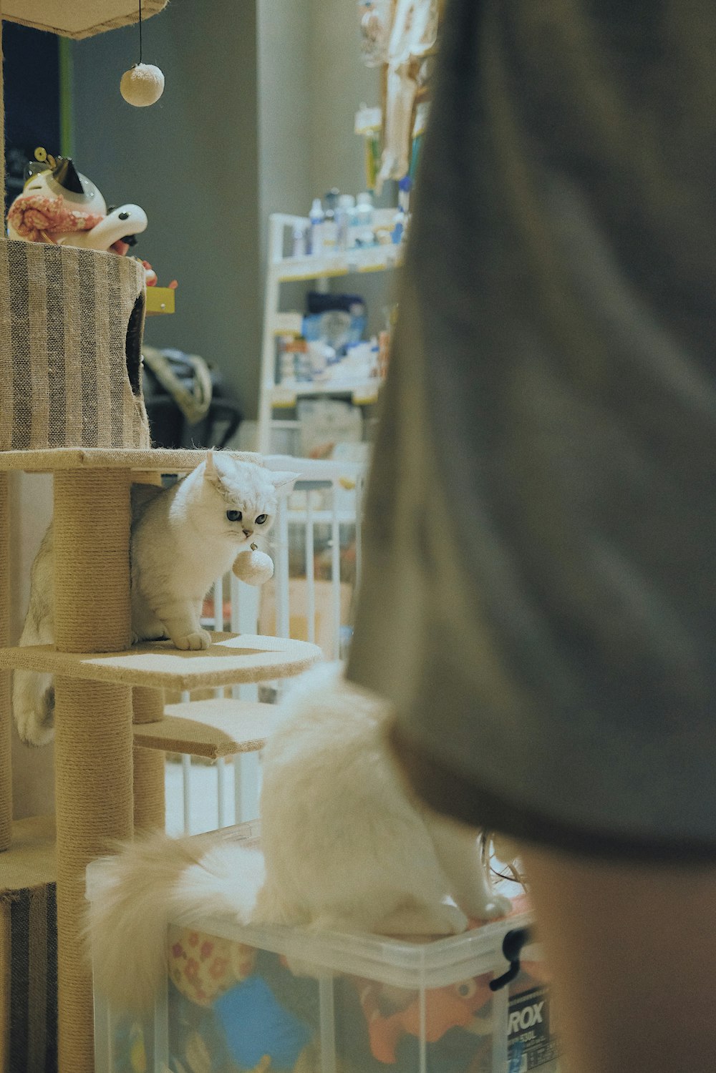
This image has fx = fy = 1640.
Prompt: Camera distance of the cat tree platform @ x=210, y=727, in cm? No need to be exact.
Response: approximately 264 cm

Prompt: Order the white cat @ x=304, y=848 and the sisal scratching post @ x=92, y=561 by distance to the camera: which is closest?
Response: the white cat

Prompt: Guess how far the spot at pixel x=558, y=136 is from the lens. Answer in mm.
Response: approximately 1253 mm

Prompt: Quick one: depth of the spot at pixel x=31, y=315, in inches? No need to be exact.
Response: approximately 100 in

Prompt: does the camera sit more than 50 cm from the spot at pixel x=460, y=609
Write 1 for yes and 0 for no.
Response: 1

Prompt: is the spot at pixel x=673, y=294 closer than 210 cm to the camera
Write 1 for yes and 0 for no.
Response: 1

